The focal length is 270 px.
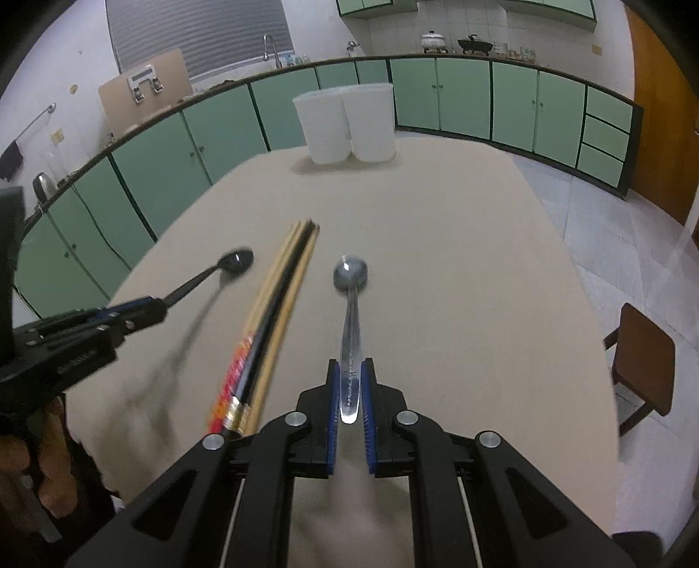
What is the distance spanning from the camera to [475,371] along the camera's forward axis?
0.488 ft

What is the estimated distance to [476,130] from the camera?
1.795m

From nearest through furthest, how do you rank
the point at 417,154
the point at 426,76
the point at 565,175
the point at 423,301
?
the point at 423,301
the point at 417,154
the point at 565,175
the point at 426,76

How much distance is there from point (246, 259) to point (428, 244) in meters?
0.175

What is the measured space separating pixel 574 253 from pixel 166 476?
53.11 inches

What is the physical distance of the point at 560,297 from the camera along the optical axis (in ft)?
0.563

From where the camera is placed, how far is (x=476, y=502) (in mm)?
46

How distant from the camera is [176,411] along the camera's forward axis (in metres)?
0.156

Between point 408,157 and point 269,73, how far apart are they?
151.0 centimetres

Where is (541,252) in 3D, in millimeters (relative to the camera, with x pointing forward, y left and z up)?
(210, -184, 33)

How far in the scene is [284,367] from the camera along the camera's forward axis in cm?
17.4

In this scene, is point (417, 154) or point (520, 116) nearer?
point (417, 154)

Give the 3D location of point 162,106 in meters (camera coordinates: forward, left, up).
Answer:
(1.024, 1.089, 1.066)

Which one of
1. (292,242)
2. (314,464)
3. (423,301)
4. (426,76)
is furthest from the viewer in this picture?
(426,76)

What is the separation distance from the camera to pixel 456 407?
0.444 feet

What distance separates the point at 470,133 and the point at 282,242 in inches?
89.62

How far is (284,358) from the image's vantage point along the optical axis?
0.587 ft

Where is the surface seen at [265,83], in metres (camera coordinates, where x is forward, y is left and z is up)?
(1.258, 0.514, 1.247)

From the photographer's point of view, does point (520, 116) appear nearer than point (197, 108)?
No

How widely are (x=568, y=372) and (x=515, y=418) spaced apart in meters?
0.056

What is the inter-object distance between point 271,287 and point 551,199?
1645 mm

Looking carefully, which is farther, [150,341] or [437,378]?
[150,341]

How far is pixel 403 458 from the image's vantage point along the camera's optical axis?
0.060 m
